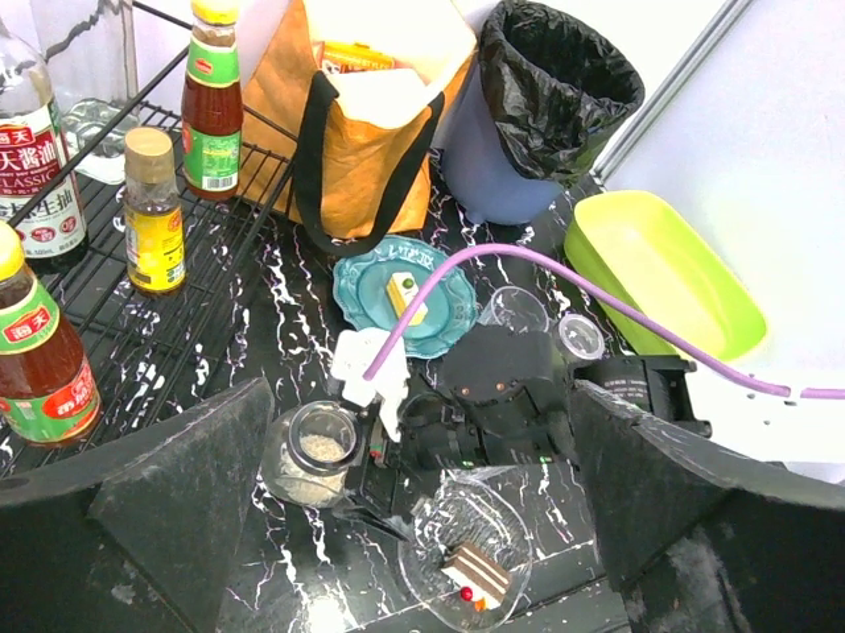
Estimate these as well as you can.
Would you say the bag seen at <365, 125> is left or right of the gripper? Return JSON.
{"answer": "left"}
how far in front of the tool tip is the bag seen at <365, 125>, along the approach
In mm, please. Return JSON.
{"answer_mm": 397}
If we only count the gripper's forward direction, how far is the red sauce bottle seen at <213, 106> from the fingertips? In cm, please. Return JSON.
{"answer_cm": 34.3}
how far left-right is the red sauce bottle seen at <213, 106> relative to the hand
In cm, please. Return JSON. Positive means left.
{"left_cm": 18.2}
